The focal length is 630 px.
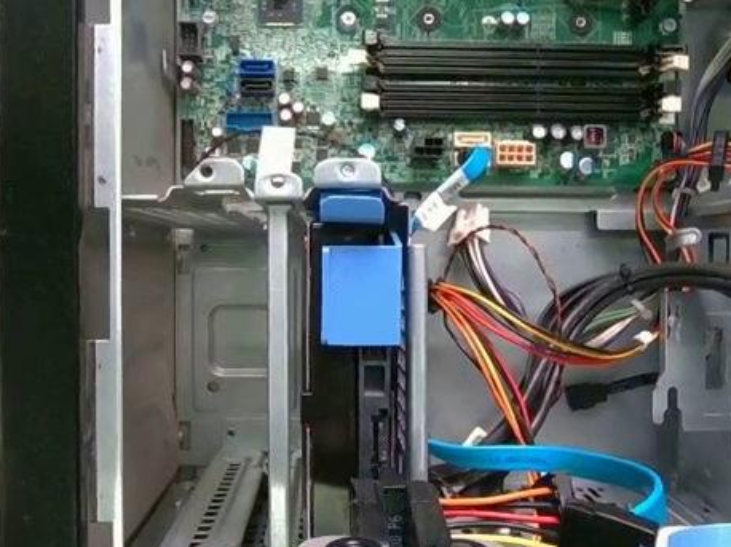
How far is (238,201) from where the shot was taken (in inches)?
7.23

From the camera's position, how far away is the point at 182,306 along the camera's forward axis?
0.31m

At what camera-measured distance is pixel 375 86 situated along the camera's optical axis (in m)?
0.28

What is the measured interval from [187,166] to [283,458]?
17.5cm

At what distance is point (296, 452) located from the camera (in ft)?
0.55

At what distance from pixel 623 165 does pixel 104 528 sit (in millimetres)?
271

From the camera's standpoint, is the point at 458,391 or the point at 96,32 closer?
the point at 96,32

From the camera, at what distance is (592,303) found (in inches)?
10.77

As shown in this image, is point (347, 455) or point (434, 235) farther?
point (434, 235)

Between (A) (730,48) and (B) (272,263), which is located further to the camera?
(A) (730,48)

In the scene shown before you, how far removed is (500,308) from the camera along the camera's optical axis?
25.7 centimetres

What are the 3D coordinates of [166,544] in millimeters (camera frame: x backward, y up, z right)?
(-207, -89, -65)

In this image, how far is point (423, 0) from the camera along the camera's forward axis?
302 mm

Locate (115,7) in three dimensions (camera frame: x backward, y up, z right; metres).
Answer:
(-0.150, 0.065, -0.061)

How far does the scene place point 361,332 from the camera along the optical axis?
163 millimetres

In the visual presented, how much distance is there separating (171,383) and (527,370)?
16.4cm

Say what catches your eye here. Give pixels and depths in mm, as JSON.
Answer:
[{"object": "motherboard", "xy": [449, 0], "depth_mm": 303}, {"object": "disk", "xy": [363, 291], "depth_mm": 163}]

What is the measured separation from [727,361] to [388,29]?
213 mm
